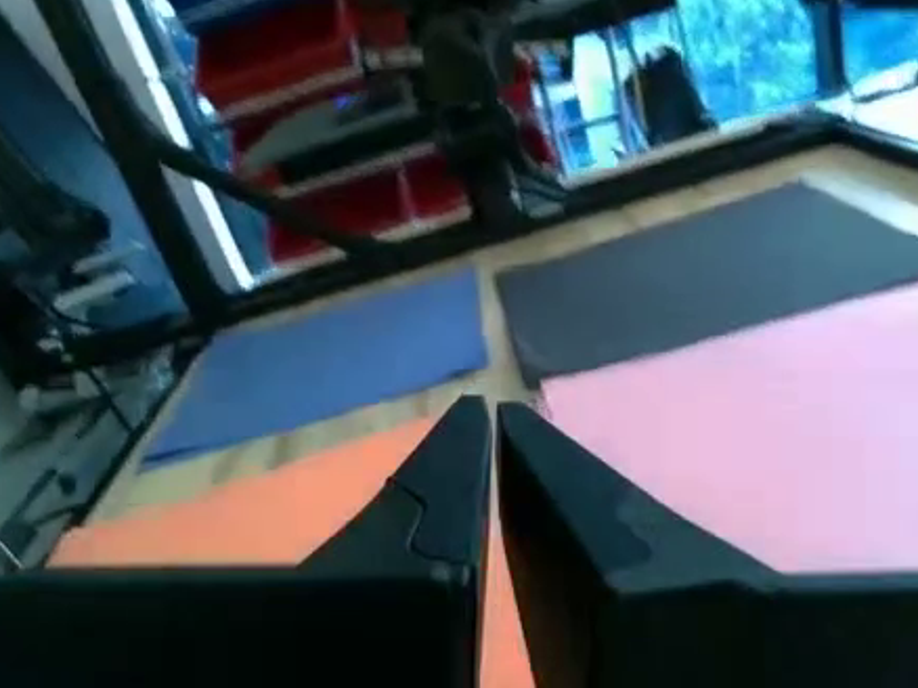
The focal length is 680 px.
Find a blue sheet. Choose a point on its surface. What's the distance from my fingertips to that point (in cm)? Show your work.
Where the fingertips would meet: at (498, 428), depth ≈ 10.9 cm
Blue sheet: at (288, 374), depth ≈ 62.2 cm
Ahead = object depth - fingertip depth = 62.2 - 10.9 = 51.3 cm
Right of the fingertips ≈ -14.3 cm
Down from the fingertips ≈ 3.8 cm
Straight-line distance = sqrt(ahead^2 + right^2 + down^2) = sqrt(51.3^2 + (-14.3)^2 + 3.8^2) = 53.4 cm
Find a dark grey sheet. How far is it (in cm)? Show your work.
Position in the image: (787, 254)
Opposite edges: (510, 329), (883, 224)
Span in the image = sqrt((883 - 510)^2 + (329 - 224)^2) = 387 px
Actual span ≈ 30.9 cm
Depth = focal length * actual span / span in the image = 680 * 30.9 / 387 = 54.3 cm
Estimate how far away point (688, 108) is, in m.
2.727
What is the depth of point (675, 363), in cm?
45.0
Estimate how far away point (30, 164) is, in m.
2.076
